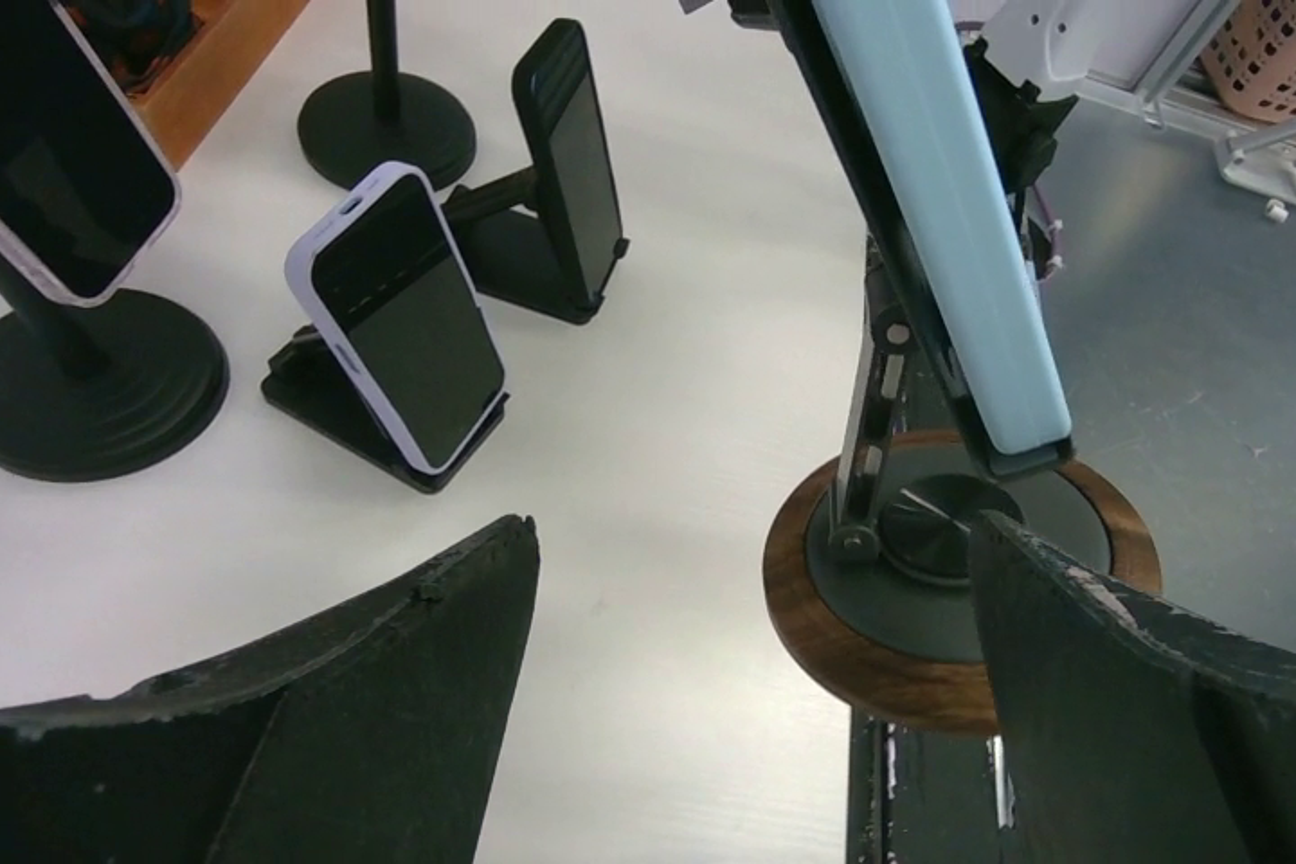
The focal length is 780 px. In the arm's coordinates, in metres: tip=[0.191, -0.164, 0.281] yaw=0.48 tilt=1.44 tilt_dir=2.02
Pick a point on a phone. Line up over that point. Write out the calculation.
Phone: at (380, 283)
Going straight down, the gripper lands at: (640, 763)
Offset right in the picture ≈ -0.131 m
Offset up in the picture ≈ 0.164 m
Picture right, in the arm's axes = (cos(yaw), sin(yaw)) = (cos(0.48), sin(0.48)) = (0.887, 0.462)
Picture up, in the arm's axes = (-sin(yaw), cos(yaw)) = (-0.462, 0.887)
Move = offset right · picture right + offset up · picture up = -0.131 · (0.887, 0.462) + 0.164 · (-0.462, 0.887) = (-0.192, 0.085) m
New position = tip + move = (0.191, -0.164) + (-0.192, 0.085) = (-0.001, -0.079) m
Length of the move = √((-0.192)² + 0.085²) = 0.210 m
Lined up before the move (within 0.02 m)? 0.210 ≥ 0.02, so no
